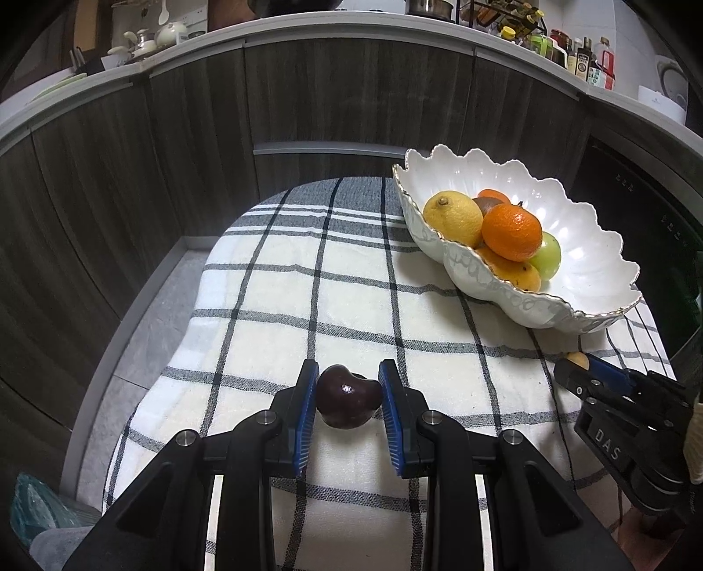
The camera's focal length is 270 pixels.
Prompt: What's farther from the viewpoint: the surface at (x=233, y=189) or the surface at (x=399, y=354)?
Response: the surface at (x=233, y=189)

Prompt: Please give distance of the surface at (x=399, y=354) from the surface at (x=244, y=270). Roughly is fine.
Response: about 15 centimeters

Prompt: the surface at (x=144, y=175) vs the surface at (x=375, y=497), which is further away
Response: the surface at (x=144, y=175)

